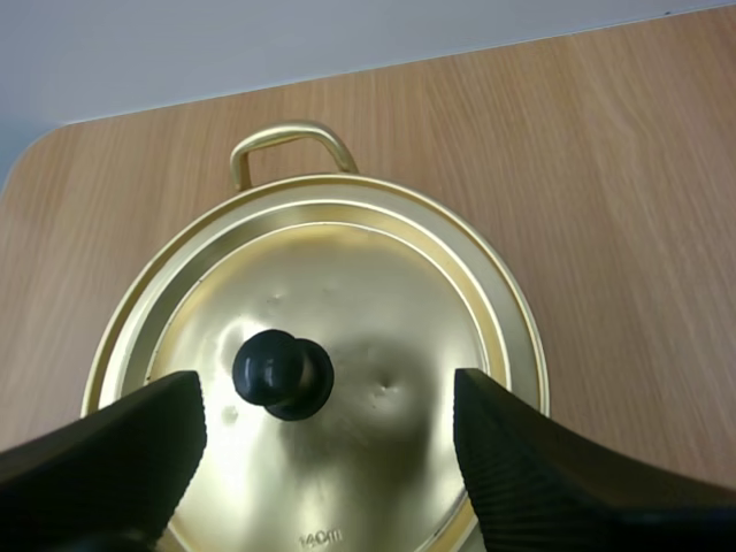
**Between the looped golden handle near (288, 132) and the round black knob near (282, 373), which is at greater depth?
A: the looped golden handle
B: the round black knob**
A

**how far is the looped golden handle near (288, 132) from the round black knob near (282, 373) in real life
A: 18.0 inches
B: 8.4 inches
C: 3.9 inches
D: 1.8 inches**
C

**Less than 7.2 inches from the camera: is that where the spot at pixel (290, 38) is?
A: No
B: Yes**
A

**please estimate depth for the shallow golden metal lid near (368, 289)
A: 12.6 inches
B: 6.7 inches**
B

**How far does the spot at pixel (349, 373) lie from the point of view of this shot?
A: 6.1 inches
B: 11.8 inches
C: 1.6 inches
D: 3.1 inches**
A

**Measure the spot at pixel (600, 372) to the shallow golden metal lid near (368, 289), straight line.
A: 2.6 inches
B: 16.7 inches
C: 4.8 inches
D: 9.0 inches**
C

